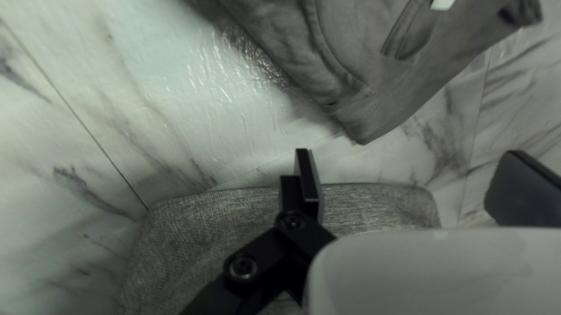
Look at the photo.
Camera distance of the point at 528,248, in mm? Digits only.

78

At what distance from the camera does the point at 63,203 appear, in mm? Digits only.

219

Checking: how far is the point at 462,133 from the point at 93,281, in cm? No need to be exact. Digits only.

36

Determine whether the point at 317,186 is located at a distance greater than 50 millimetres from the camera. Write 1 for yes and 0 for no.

1

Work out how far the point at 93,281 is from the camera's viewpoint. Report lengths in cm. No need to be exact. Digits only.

27

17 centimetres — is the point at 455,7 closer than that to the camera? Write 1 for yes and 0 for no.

0

